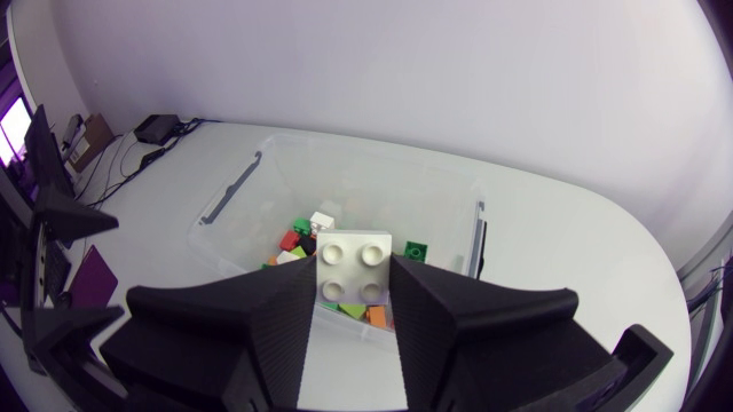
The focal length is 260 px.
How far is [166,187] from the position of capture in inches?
22.29

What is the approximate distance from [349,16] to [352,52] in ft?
0.247

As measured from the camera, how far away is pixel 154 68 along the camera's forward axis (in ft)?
2.136

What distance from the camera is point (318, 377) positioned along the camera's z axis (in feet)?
0.924

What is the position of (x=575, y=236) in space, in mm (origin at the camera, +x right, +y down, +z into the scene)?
(423, 84, 365)

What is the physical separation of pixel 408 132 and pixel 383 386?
489 mm

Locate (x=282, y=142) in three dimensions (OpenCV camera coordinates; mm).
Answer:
(-97, -67, 331)

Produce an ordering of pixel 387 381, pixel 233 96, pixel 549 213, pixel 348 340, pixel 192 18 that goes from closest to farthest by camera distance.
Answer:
pixel 387 381 < pixel 348 340 < pixel 549 213 < pixel 192 18 < pixel 233 96

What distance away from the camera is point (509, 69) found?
367 mm

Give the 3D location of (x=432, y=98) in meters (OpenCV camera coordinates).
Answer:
(0.151, -0.186, 0.477)

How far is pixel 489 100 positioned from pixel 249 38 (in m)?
0.537

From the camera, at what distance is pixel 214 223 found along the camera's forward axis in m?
0.272

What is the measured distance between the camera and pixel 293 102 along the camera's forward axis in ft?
1.984

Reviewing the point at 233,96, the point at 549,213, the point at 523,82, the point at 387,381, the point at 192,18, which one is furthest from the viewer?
the point at 233,96

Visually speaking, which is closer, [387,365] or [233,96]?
[387,365]

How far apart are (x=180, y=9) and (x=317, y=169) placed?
0.639 m

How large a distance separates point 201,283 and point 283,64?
48.6 cm

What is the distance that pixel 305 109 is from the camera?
609mm

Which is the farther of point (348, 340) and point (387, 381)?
point (348, 340)

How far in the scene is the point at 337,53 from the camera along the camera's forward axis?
1.534 ft

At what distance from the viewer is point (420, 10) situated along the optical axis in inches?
13.82

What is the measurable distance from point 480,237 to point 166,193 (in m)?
0.690
